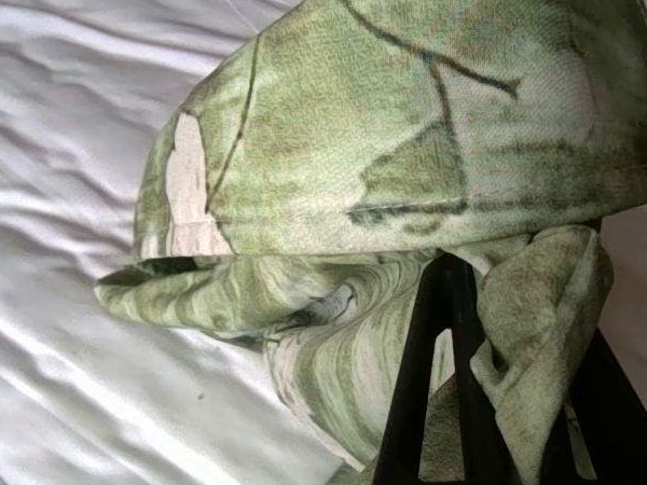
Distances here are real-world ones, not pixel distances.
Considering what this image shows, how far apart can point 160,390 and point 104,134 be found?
0.221 metres

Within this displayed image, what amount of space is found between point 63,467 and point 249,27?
416mm

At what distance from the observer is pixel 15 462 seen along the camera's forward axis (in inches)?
16.46

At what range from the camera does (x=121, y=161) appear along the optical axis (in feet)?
1.806

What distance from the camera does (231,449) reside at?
0.428 metres

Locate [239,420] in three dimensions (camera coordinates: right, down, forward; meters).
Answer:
(-0.051, 0.113, 0.442)

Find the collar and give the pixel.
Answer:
(509, 304)

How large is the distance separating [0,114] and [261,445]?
33.1cm

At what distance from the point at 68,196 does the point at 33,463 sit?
0.197 m

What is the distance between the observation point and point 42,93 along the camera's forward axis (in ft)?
1.937

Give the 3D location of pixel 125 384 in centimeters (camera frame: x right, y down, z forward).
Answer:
(-12.1, 8.9, 44.7)

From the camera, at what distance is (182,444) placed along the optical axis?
1.400 ft

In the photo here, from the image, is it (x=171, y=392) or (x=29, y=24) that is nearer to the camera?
(x=171, y=392)

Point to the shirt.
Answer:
(407,98)

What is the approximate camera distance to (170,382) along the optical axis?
451 mm

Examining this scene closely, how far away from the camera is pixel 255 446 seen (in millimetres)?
432

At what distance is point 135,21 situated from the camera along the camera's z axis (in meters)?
0.653
